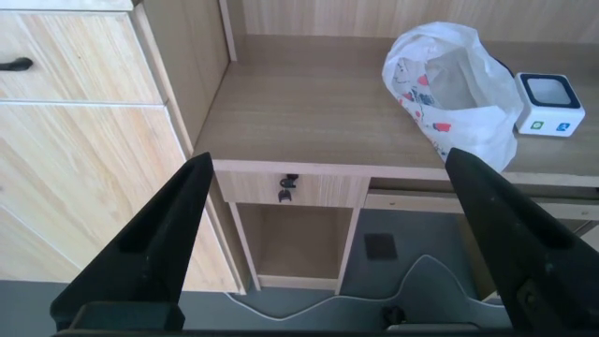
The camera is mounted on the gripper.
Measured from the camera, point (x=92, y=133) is 48.6 centimetres away.
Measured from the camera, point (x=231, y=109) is 60.4 centimetres away.
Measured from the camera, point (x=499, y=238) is 9.3 centimetres away.
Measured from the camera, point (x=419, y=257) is 109.8 centimetres away.
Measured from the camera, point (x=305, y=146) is 54.4 centimetres away.
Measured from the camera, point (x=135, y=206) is 62.9 centimetres away.
